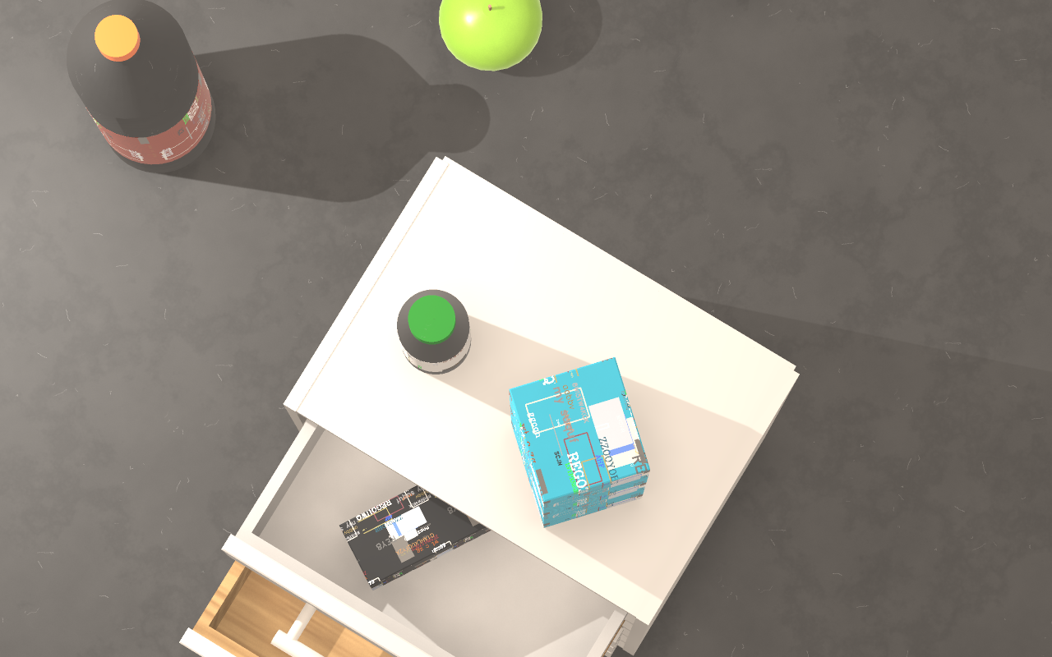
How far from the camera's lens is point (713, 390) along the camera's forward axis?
261.5 cm

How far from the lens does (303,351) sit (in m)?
3.047

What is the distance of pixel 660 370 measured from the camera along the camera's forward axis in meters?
2.616

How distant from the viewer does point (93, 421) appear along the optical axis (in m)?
3.041

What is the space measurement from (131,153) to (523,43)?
1.011 ft

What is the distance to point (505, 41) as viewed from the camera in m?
3.011

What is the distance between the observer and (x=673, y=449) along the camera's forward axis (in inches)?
102.75

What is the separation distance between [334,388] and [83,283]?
0.494m

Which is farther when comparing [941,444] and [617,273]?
[941,444]

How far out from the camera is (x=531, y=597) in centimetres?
267.8

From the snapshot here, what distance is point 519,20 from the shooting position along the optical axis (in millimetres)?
3011

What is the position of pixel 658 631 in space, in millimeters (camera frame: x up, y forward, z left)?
(-230, 3019, -101)

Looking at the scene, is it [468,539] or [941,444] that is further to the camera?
[941,444]

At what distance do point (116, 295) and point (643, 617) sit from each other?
64.0cm

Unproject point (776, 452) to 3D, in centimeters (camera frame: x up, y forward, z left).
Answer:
(-9.4, 303.6, -19.1)

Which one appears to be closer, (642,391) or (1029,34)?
(642,391)

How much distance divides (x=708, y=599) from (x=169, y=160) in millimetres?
528
